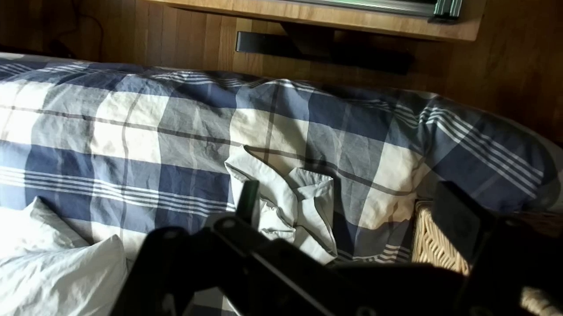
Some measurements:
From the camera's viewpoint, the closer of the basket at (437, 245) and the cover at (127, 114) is the basket.
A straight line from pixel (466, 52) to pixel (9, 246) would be 156.5 cm long.
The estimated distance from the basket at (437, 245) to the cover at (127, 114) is 65.0 cm.
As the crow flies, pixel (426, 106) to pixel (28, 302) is 80.2 cm.
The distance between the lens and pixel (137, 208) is 71.4 cm.
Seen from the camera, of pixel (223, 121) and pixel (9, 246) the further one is pixel (9, 246).
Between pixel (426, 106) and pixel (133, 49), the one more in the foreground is pixel (426, 106).
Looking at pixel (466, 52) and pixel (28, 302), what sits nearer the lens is pixel (28, 302).
